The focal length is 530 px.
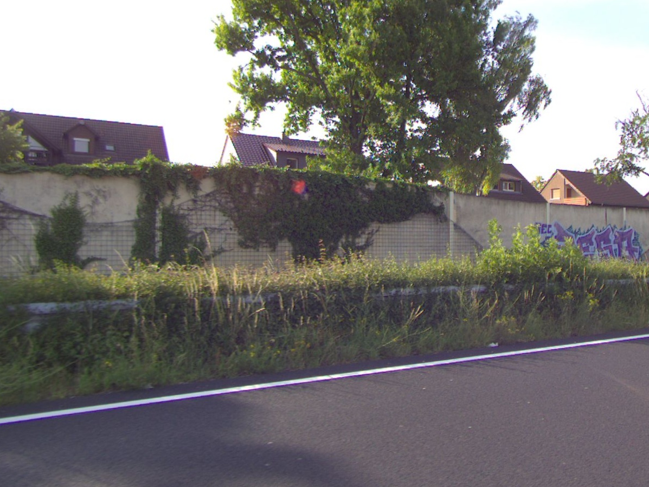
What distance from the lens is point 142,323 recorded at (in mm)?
6220

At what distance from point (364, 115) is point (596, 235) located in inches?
546

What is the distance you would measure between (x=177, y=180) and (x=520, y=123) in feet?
57.3

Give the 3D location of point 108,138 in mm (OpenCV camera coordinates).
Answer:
(-15200, -7230, 39632)

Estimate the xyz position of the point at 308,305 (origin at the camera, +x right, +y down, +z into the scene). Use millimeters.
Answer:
(-193, 770, 7005)

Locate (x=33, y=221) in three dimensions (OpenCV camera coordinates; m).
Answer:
(-8.52, -0.63, 16.81)

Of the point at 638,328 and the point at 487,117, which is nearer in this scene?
the point at 638,328

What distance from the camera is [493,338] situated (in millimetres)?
7264

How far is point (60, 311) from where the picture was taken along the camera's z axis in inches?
233

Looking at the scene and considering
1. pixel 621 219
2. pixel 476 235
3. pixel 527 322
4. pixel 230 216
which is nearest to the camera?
pixel 527 322

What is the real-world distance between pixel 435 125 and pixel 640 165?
23.8 meters

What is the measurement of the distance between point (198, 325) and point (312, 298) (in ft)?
4.72

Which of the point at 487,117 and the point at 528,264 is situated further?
the point at 487,117

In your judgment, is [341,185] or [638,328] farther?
[341,185]

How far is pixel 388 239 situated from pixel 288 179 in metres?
4.87

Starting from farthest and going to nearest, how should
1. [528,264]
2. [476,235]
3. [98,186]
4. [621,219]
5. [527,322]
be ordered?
[621,219] > [476,235] > [98,186] > [528,264] > [527,322]

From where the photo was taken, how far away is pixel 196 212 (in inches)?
736

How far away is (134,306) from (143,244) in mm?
12366

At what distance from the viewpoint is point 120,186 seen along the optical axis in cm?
1775

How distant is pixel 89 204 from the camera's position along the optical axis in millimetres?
17416

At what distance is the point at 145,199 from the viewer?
18.0 meters

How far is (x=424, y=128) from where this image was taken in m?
23.6

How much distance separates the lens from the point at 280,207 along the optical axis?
19780mm
